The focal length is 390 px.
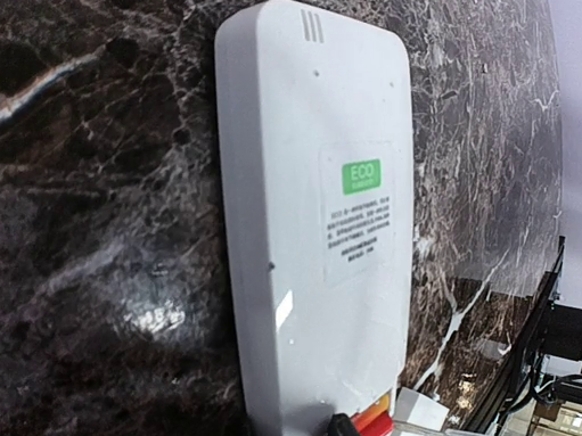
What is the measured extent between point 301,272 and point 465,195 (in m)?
0.133

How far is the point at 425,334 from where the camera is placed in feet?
0.535

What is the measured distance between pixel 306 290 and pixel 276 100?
0.038m

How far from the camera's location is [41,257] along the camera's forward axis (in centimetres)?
5.7

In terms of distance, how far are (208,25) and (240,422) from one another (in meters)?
0.097

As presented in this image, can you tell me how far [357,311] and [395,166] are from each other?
37 millimetres

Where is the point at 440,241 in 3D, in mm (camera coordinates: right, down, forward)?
(65, 10, 162)

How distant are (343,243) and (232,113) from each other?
3.6cm

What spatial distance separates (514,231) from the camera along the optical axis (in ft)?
0.850

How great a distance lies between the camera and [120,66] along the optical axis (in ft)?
0.209

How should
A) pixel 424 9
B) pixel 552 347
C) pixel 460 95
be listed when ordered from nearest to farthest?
pixel 424 9, pixel 460 95, pixel 552 347

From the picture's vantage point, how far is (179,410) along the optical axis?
0.260 ft

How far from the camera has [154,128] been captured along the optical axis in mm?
70

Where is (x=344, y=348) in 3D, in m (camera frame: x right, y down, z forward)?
(0.013, 0.032, 0.091)

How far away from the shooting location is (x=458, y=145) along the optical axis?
16.8cm

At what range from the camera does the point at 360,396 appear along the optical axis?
0.099m

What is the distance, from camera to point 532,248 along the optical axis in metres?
0.323

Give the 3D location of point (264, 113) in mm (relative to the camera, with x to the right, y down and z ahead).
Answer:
(-5, -19, 68)

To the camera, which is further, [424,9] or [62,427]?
[424,9]

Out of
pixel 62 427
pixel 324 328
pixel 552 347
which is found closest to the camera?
pixel 62 427

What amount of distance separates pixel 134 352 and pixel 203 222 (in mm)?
30
